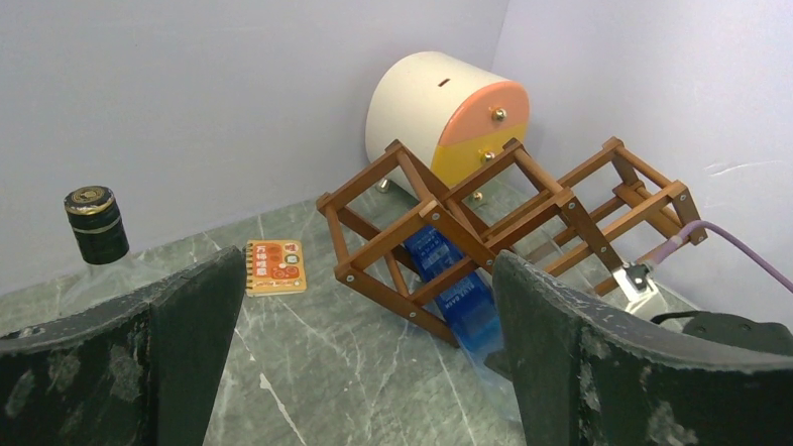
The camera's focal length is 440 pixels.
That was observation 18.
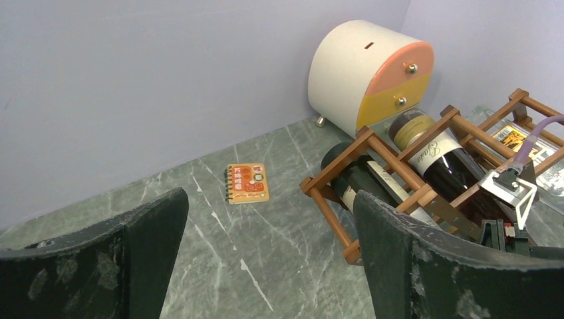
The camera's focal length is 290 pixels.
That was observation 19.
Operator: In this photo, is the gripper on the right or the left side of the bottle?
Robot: left
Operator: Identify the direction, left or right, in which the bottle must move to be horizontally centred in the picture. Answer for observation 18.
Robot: right
